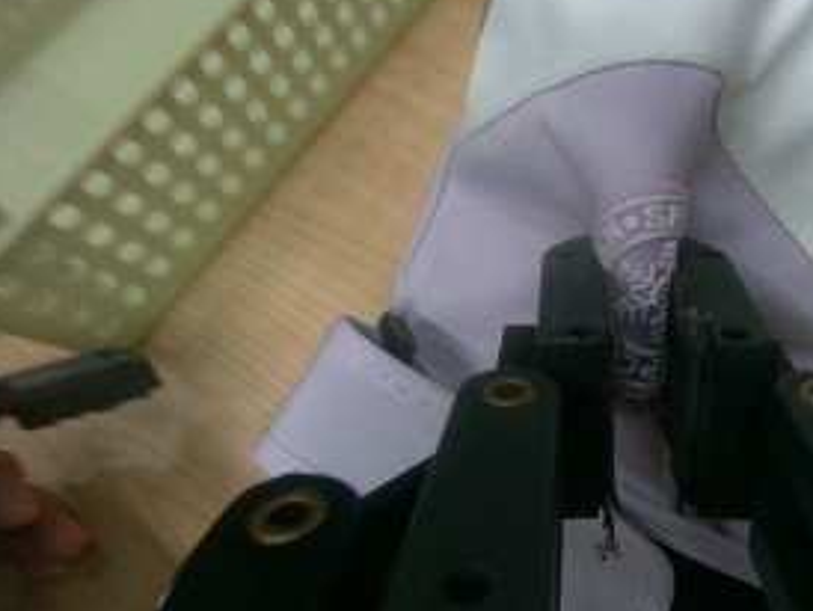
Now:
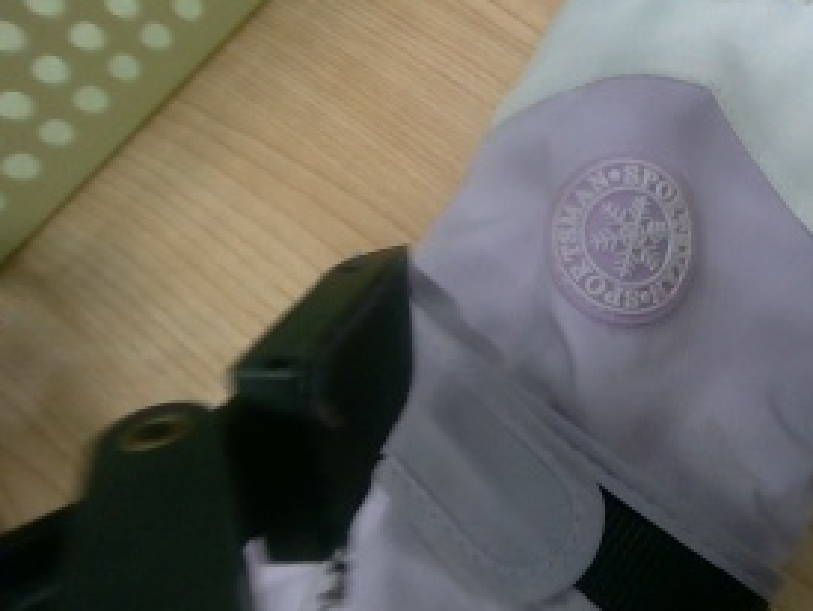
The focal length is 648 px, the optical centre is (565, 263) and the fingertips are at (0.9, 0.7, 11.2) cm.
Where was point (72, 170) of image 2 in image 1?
[191, 264]
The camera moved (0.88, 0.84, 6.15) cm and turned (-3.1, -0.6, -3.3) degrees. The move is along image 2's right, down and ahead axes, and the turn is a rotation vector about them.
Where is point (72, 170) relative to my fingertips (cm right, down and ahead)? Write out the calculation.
Match in image 1: (191, 264)
Lens distortion: small
Corrected for the turn = (191, 264) rotated by (3.1, 0.6, 3.3) degrees = (201, 208)
Parallax in x = 201 - 72 = 129 px
Pixels from centre = 201 - 565 = -364 px
Depth = (focal length * move right - pixels from centre * move ahead) / parallax = (648 * 0.88 - (-364) * 6.15) / 129 = (570.24 - (-2238.6)) / 129 = 2808.84 / 129 = 21.8 cm
Right of the camera: about -16.8 cm
Down from the camera: about -3.2 cm
From the fingertips = (right, down, depth) - fingertips = (-16.8, -3.2, 21.8) - (0.9, 0.7, 11.2) = (-17.7, -3.9, 10.6) cm
Between the fingers? no
